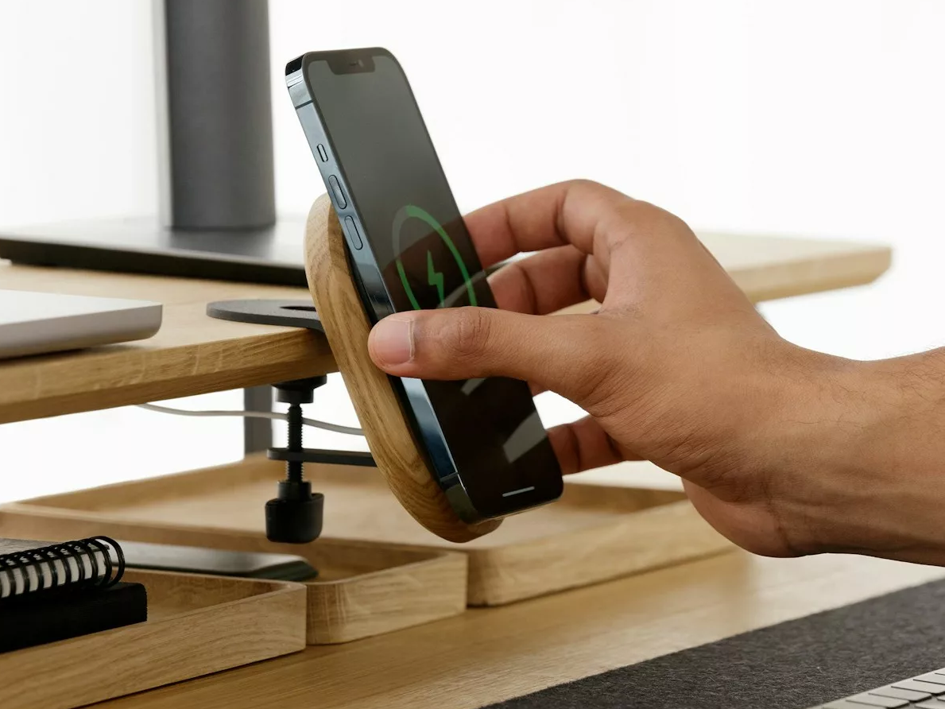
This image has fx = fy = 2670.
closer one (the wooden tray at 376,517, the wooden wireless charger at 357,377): The wooden wireless charger
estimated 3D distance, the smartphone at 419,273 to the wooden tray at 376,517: 17.1 centimeters
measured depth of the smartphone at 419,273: 79.3 centimeters
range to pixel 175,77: 95.9 centimeters
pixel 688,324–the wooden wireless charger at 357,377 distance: 9.6 centimeters
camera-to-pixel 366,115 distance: 80.4 centimeters
